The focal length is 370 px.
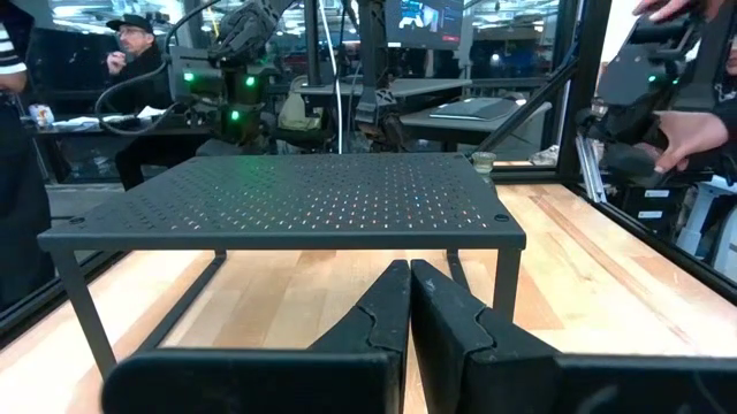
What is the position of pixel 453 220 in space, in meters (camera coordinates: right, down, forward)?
(0.057, 0.006, 0.264)

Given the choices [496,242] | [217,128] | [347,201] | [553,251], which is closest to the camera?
[496,242]

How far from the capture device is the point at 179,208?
0.291 metres

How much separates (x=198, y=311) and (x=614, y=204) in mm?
738

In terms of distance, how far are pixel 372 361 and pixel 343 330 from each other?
31 mm

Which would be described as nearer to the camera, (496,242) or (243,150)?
(496,242)

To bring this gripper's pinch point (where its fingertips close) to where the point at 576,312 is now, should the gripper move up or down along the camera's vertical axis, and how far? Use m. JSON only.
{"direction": "down", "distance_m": 0.085}

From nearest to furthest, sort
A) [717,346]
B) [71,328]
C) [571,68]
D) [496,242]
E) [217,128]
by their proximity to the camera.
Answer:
[496,242]
[717,346]
[71,328]
[217,128]
[571,68]

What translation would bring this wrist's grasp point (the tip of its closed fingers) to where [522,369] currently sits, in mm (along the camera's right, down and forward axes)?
(7, -1, -68)

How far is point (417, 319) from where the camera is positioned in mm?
88

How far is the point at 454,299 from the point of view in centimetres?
7.8

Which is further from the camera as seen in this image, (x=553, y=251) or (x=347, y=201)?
(x=553, y=251)

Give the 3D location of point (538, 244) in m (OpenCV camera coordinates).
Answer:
(0.236, 0.047, 0.527)

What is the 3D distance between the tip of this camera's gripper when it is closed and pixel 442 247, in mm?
142

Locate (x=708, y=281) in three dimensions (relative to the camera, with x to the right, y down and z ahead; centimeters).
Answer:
(38.8, 8.1, 42.4)

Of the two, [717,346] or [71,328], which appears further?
[71,328]

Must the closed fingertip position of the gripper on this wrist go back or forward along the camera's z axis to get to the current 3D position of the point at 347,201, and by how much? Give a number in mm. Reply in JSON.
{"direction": "forward", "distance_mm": 189}

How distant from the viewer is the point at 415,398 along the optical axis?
0.293 metres

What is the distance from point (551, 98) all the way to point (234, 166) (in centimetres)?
62.9

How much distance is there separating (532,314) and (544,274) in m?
0.088

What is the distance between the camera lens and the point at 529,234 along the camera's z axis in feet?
1.824

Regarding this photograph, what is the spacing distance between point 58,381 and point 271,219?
23.9cm

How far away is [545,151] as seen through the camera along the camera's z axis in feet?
2.844

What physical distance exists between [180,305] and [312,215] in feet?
0.727

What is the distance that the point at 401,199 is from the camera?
0.302 meters

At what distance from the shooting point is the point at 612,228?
1.876ft

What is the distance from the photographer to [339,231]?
25.1cm
